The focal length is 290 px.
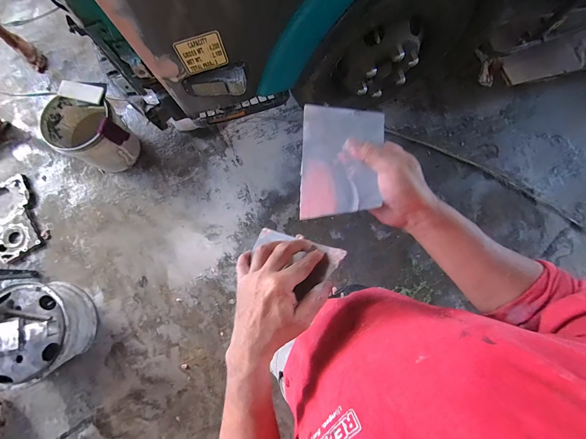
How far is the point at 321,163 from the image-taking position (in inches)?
14.36

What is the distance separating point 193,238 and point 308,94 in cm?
92.5

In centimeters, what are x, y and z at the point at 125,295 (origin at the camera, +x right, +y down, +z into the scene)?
(-86.0, 39.3, 148.8)

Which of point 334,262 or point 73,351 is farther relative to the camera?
point 73,351

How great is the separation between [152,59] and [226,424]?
933mm

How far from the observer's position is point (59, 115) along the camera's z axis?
147.4 centimetres

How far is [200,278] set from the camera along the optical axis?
1.48 m

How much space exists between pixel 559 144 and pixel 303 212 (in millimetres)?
2365

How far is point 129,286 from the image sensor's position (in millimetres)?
1497

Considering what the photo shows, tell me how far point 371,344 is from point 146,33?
2.900 feet

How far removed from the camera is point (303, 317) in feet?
1.13

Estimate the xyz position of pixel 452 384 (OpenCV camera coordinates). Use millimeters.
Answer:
(129, 133, 233)

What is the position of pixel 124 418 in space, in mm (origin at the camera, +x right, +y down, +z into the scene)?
(-809, 958, 1388)

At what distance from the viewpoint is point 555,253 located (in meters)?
1.64

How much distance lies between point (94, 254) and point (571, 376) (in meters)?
1.85

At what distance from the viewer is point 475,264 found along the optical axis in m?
0.35

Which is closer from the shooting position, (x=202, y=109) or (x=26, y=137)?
(x=202, y=109)

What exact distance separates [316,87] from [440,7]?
1.939ft

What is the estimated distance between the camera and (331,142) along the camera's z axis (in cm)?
36.7

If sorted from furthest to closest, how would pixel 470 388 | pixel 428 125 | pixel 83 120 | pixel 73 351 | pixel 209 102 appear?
pixel 428 125, pixel 83 120, pixel 73 351, pixel 209 102, pixel 470 388

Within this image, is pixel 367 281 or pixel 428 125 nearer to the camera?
pixel 367 281

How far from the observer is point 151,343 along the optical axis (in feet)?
4.64

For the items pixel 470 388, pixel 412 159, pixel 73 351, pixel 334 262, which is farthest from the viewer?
pixel 73 351
